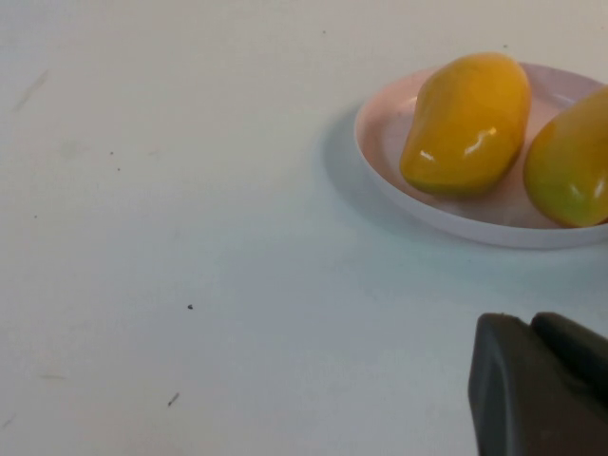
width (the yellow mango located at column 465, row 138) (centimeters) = 6.1
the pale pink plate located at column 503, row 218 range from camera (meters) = 0.323
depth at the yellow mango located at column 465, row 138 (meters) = 0.299
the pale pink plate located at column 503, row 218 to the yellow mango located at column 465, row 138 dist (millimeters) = 55
